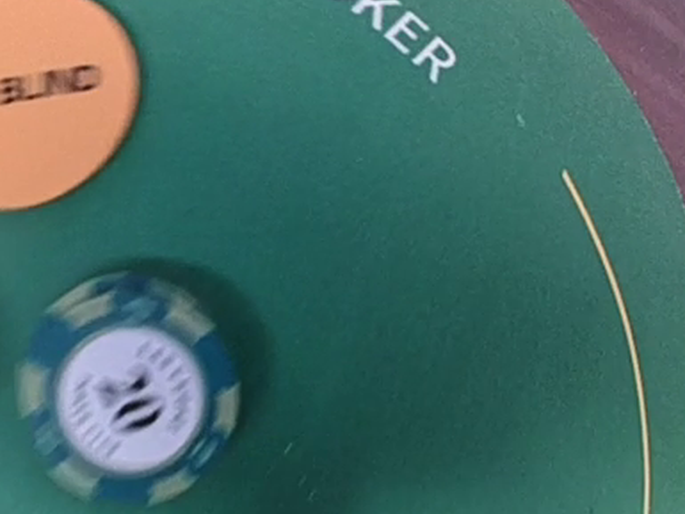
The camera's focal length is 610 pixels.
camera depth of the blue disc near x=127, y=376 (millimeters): 108
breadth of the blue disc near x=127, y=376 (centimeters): 4.0
